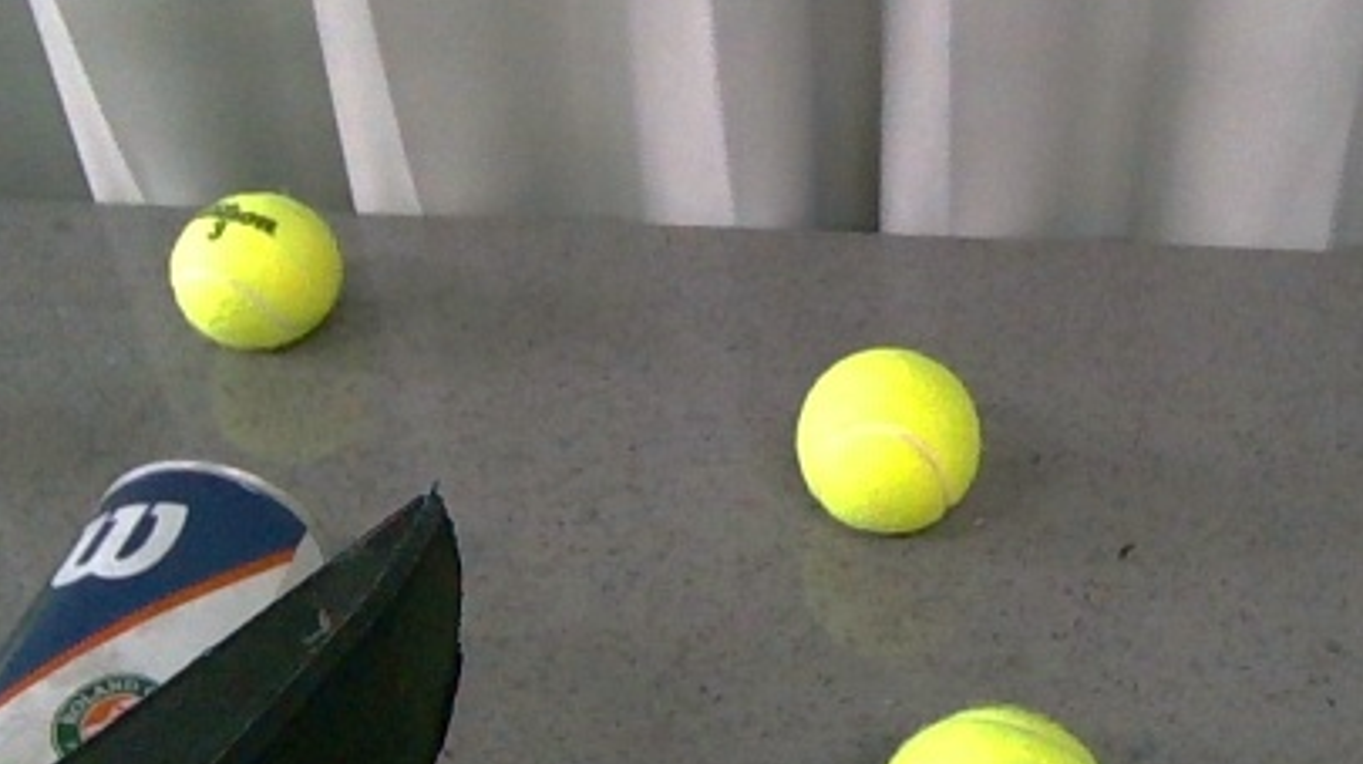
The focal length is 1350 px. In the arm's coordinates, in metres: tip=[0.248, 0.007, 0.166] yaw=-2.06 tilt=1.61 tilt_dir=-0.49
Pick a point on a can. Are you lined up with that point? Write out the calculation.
Can: at (92, 647)
Going straight down, the gripper lands: below the image
Gap right in the image ≈ -0.228 m
Gap up in the image ≈ 0.187 m
Image right, in the arm's axes = (cos(yaw), sin(yaw)) = (cos(-2.06), sin(-2.06)) = (-0.470, -0.883)
Image up, in the arm's axes = (-sin(yaw), cos(yaw)) = (0.883, -0.470)
Move = gap right × image right + gap up × image up = -0.228 × (-0.470, -0.883) + 0.187 × (0.883, -0.470) = (0.272, 0.113) m
Target = tip + move = (0.248, 0.007) + (0.272, 0.113) = (0.520, 0.120) m
Distance to move = √(0.272² + 0.113²) = 0.295 m
Lined up (within 0.02 m)? 0.295 ≥ 0.02, so no
